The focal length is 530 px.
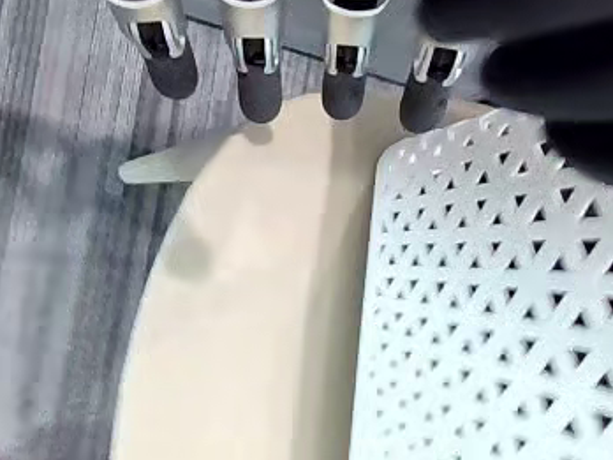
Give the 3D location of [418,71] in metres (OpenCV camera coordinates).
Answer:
(0.030, -0.043, 0.138)

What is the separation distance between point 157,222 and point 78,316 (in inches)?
4.68

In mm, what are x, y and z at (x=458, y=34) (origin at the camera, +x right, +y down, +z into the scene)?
(21, -27, 69)

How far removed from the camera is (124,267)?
22.90 inches

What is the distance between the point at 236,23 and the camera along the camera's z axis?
0.139 m

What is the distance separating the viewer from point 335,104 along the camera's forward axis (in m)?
0.168

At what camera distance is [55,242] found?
1.836ft

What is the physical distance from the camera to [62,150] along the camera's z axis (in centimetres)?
55.5

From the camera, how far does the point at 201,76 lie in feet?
1.943

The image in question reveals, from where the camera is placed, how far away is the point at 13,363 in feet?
1.820

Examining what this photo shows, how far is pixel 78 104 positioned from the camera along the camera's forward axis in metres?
0.556

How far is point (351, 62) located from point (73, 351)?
0.515m

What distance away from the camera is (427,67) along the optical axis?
0.130 meters

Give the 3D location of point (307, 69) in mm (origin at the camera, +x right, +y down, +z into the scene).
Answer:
(2, -193, 633)

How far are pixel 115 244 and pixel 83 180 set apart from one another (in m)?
0.071
